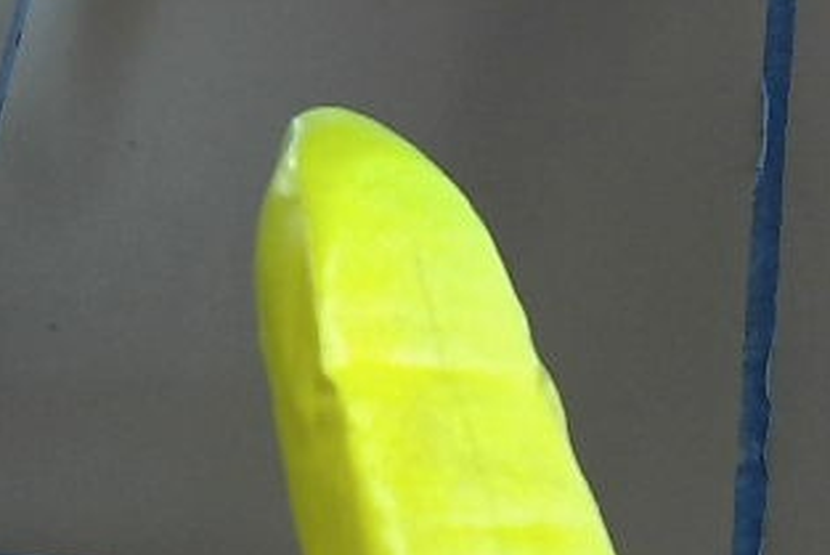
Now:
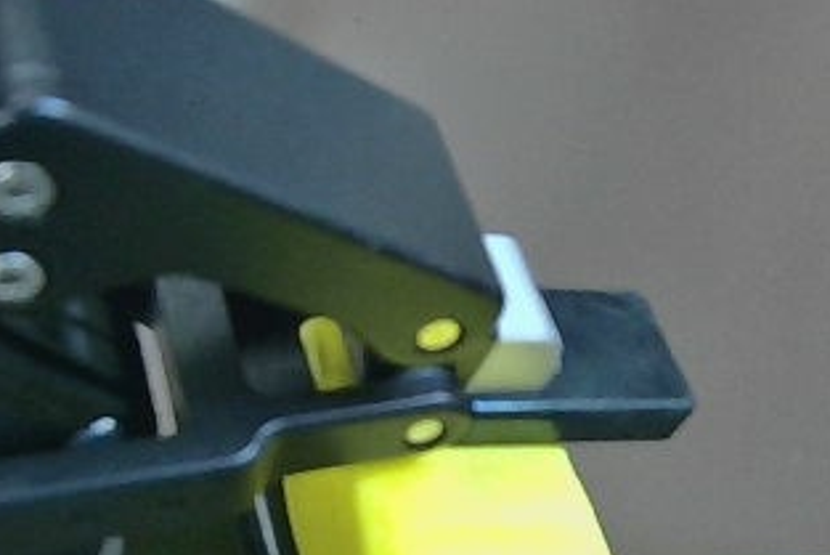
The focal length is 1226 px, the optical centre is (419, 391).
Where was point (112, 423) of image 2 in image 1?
moved
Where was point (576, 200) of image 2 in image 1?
hidden
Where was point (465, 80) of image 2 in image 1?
[303, 62]
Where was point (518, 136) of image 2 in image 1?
hidden
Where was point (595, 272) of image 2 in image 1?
hidden
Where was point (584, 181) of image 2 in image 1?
hidden
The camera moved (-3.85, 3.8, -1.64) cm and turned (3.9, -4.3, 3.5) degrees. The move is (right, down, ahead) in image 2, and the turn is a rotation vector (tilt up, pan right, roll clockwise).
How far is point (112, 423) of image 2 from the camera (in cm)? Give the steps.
In image 1: it moved, so can't triangulate
Depth ≈ 13.6 cm
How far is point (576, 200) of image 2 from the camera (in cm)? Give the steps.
In image 1: hidden, so can't triangulate
Depth ≈ 50.8 cm
